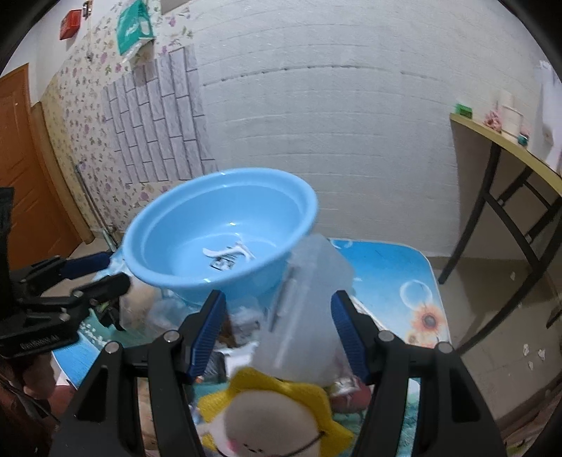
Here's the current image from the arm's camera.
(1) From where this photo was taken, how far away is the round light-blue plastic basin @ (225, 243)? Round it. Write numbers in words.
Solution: thirty-five centimetres
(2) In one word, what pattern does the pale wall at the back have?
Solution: Brick
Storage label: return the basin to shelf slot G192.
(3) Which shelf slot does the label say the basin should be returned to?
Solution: The basin should be returned to shelf slot G192.
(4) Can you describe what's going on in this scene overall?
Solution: A light-blue basin sits tilted over a crowded pile of objects on a printed blue surface, with dark gripper fingers reaching in from the bottom edge. Behind it is a pale brick-patterned wall, with a wooden door on the left and a wooden-topped table with black legs on the right.
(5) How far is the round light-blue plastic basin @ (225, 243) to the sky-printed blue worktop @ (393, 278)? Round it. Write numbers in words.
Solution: twenty-six centimetres
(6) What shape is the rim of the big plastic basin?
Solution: Round
